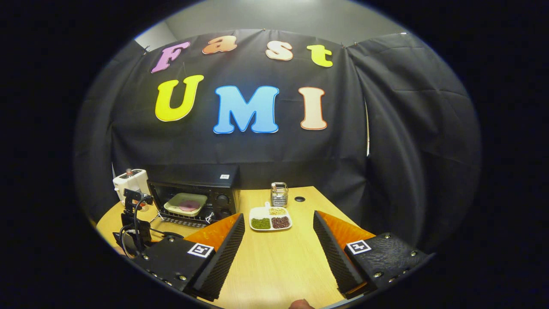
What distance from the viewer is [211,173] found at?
1.574 ft

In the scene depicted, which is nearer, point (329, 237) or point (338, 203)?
point (329, 237)

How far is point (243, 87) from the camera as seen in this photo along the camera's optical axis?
2.024 ft

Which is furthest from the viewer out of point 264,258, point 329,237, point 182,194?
point 182,194

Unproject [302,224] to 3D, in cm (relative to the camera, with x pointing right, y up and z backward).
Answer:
(9.7, -27.9, -44.4)

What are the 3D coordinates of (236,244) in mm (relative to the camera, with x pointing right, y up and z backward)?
(-36, -91, -100)

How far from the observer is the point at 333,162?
765 mm

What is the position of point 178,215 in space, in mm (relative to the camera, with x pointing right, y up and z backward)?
(-341, -232, -350)

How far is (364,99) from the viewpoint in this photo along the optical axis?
2.130ft

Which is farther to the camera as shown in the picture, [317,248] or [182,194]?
[182,194]

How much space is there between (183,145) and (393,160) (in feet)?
3.540

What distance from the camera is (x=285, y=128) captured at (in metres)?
0.691

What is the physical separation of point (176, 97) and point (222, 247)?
84.6cm

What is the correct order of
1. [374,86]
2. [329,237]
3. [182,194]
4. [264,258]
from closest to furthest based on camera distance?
1. [329,237]
2. [264,258]
3. [182,194]
4. [374,86]

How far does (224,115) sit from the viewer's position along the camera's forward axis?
627 millimetres

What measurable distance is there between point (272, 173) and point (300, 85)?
57.1 cm

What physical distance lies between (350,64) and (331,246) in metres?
1.110

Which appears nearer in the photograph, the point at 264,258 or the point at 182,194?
the point at 264,258

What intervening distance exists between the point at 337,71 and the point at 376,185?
2.725 feet

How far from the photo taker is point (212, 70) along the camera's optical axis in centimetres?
56.9

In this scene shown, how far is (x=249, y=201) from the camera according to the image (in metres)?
0.615

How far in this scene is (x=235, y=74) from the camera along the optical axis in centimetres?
59.5

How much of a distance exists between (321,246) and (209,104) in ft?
2.735
